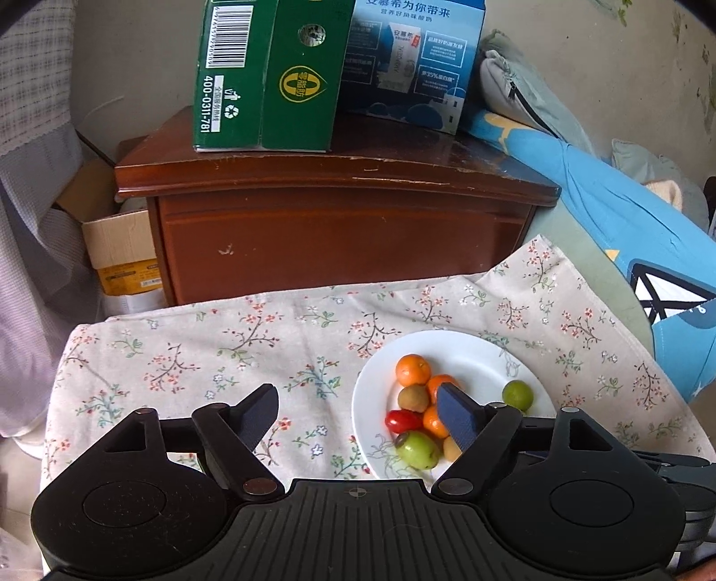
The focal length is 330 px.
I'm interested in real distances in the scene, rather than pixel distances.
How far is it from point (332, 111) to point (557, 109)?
0.39 metres

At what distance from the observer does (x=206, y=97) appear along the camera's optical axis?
0.656 feet

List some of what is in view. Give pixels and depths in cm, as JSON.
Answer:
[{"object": "blue carton", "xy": [412, 63], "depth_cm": 41.1}, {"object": "cardboard box", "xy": [121, 250], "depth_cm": 37.1}, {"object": "green carton", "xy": [269, 76], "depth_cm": 20.1}, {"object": "brown wooden cabinet", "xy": [340, 224], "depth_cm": 32.5}]

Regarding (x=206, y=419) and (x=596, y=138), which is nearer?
(x=206, y=419)

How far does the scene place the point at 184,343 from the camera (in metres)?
0.30

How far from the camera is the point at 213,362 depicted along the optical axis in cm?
28.9

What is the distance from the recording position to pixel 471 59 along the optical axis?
38.9 centimetres

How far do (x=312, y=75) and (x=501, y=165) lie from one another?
0.881 feet

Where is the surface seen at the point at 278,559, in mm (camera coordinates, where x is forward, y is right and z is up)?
(41, -13, -40)

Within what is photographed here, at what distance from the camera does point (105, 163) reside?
476 mm

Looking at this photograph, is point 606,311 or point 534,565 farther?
point 606,311

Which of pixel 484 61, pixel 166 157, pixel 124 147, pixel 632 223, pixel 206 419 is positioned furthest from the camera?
pixel 124 147

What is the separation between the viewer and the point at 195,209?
26.3cm

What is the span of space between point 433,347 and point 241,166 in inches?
9.87

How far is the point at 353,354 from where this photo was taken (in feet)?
1.07

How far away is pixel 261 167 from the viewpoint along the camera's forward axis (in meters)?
0.24

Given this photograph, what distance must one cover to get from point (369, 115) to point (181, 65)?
0.39 meters

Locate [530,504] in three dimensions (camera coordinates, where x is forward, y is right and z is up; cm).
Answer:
(5.1, 3.4, -3.8)
